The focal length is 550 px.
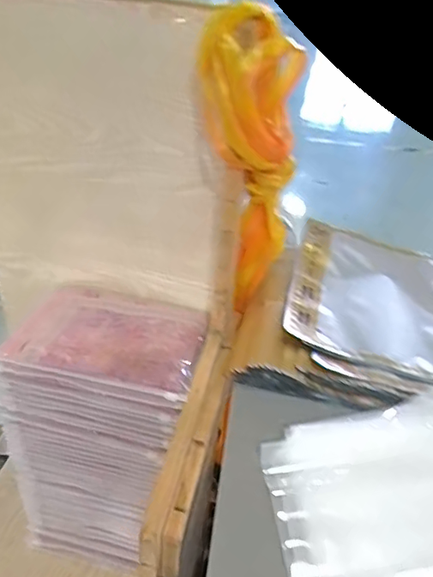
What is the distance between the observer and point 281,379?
58.7cm

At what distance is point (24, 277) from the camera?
28.81 inches

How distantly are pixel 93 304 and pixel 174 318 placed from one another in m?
0.104

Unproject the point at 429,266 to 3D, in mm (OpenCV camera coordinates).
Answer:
(293, -30, 750)

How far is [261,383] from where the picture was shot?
584 mm

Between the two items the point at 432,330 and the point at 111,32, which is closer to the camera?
the point at 111,32

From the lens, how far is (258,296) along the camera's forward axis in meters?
0.685

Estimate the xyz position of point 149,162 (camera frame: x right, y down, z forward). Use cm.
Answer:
(-7.3, -13.8, 59.8)

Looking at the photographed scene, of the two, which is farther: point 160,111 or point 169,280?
point 169,280

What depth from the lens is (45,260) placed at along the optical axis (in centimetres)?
71.6

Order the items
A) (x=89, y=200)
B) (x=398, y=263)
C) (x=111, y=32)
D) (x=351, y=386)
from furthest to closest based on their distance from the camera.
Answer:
(x=398, y=263) → (x=89, y=200) → (x=351, y=386) → (x=111, y=32)

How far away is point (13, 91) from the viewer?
1.884 ft

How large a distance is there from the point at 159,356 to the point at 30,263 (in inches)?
9.27

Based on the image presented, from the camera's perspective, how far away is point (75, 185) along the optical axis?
63.8cm

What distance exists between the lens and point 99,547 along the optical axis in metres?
0.813

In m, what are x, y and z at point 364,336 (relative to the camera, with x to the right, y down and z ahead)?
(0.175, 0.057, 0.644)

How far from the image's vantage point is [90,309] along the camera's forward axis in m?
0.678

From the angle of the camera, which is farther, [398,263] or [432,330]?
[398,263]

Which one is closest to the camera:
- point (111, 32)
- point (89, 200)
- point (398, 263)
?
point (111, 32)

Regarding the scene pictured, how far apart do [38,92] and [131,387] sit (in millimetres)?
324

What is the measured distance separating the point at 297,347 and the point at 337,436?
0.113 m

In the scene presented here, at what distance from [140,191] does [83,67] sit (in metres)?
0.141

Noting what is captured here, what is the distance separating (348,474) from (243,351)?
181mm
